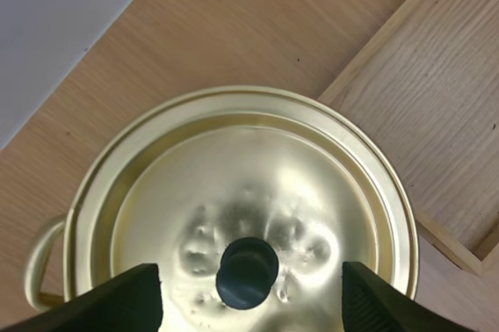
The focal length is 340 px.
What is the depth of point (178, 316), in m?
0.168
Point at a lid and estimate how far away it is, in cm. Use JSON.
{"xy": [223, 165], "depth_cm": 15.5}
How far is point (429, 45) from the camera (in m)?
0.238
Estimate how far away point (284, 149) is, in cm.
15.5
